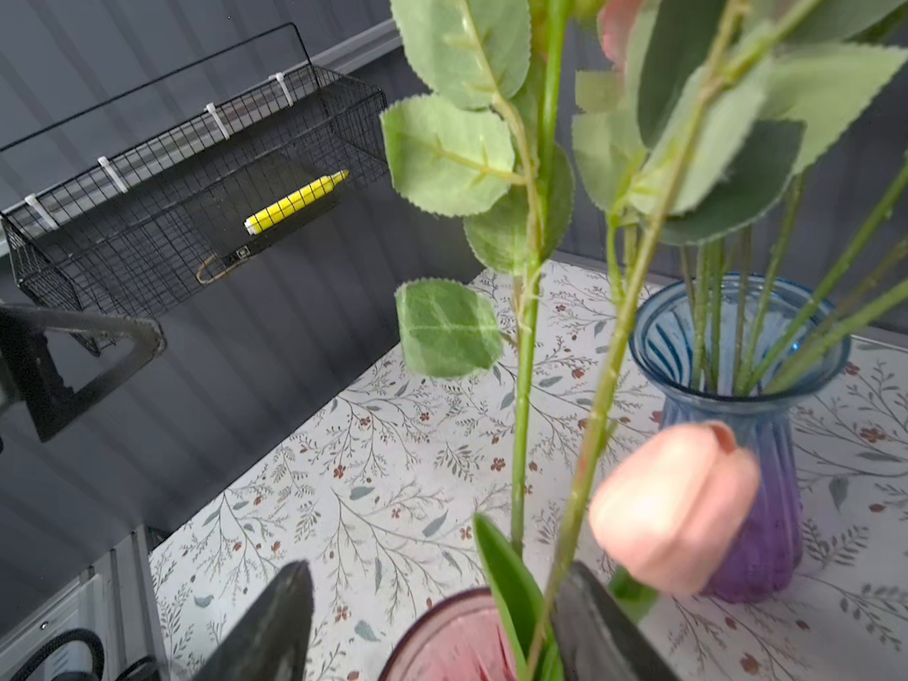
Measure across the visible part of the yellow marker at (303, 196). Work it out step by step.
Actual size: about 12.4 cm
Endpoints: (246, 229), (348, 171)
Size in the image = sqrt((348 - 246)^2 + (229 - 171)^2) = 117 px
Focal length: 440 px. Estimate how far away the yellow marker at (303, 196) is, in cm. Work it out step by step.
Depth = focal length * actual size / size in the image = 440 * 12.4 / 117 = 46.6 cm
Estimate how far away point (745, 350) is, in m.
0.261
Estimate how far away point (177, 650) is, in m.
0.465
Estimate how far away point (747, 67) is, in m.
0.097
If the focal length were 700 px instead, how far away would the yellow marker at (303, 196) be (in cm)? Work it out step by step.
Depth = focal length * actual size / size in the image = 700 * 12.4 / 117 = 74.2 cm
